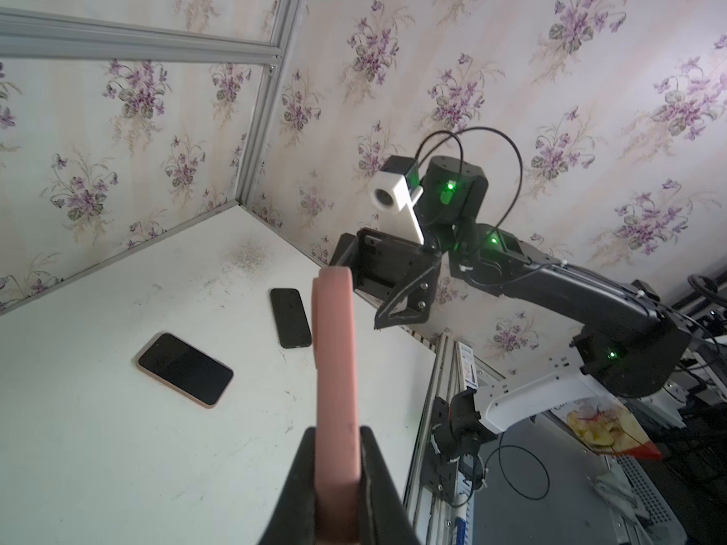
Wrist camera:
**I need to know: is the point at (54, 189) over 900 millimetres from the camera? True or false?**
False.

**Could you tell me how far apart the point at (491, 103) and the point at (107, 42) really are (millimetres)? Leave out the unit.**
674

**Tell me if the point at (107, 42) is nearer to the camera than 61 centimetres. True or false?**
True.

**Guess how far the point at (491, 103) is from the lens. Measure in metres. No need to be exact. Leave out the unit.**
0.66

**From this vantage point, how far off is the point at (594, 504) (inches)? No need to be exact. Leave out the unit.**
31

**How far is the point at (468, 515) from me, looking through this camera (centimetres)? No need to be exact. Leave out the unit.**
60

